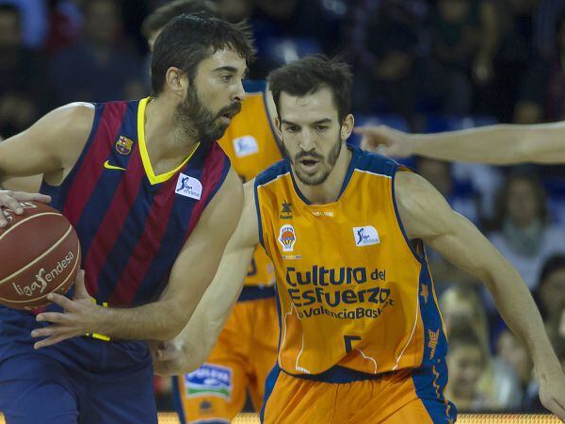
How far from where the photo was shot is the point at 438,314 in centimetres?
839

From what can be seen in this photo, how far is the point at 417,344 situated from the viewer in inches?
326

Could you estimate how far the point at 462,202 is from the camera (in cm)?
1586

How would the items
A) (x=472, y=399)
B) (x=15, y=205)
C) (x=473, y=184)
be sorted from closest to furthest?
(x=15, y=205)
(x=472, y=399)
(x=473, y=184)

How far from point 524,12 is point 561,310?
675cm

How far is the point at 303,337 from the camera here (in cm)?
850

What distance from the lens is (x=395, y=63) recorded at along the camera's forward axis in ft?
55.6

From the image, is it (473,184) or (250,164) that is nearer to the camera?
(250,164)

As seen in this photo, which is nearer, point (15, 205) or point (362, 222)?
point (15, 205)

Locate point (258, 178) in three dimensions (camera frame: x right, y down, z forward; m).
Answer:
(-0.10, -0.14, 8.60)

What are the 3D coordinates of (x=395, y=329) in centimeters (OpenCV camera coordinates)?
(46, 47, 834)

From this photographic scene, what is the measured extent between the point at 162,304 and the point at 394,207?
118cm

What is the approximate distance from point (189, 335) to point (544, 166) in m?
8.57

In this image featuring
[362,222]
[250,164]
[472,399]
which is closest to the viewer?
[362,222]

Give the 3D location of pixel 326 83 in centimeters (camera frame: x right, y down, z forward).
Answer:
(18, -52, 835)

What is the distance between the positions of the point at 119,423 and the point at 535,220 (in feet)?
25.5

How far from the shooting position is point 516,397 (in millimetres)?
12381

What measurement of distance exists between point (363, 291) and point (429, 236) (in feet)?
1.21

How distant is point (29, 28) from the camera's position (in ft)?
56.3

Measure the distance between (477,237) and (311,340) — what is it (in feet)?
2.95

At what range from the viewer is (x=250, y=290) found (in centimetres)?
995

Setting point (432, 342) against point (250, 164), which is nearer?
point (432, 342)

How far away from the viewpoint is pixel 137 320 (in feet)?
23.9
